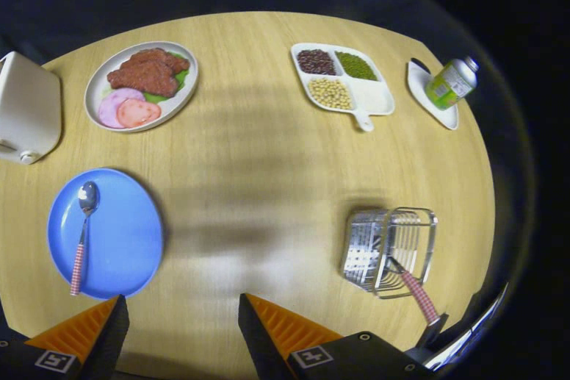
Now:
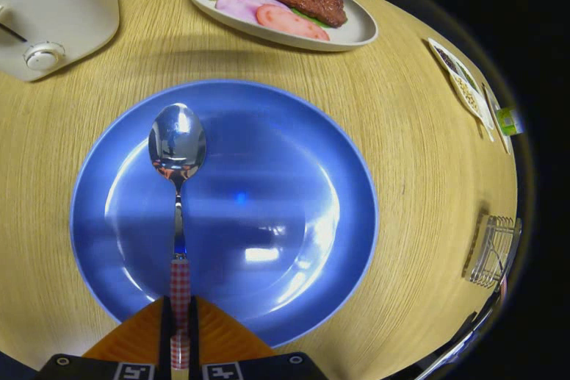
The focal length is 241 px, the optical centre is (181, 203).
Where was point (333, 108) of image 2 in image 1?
[155, 164]
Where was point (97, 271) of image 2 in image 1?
[54, 255]
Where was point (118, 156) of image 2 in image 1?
[61, 205]
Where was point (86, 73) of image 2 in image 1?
[51, 160]
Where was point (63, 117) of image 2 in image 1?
[44, 186]
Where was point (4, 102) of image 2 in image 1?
[16, 175]
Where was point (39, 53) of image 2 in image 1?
[25, 156]
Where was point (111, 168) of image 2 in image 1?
[59, 210]
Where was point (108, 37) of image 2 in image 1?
[55, 143]
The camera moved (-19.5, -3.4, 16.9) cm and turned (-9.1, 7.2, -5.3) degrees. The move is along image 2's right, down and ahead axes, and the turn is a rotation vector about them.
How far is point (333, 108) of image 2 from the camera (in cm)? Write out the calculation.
Match in image 1: (155, 164)
Lens distortion: too large to triangulate
Estimated depth ≈ 15.3 cm
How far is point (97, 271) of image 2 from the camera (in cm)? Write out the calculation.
Match in image 1: (54, 255)
Lens distortion: too large to triangulate
Estimated depth ≈ 16.0 cm
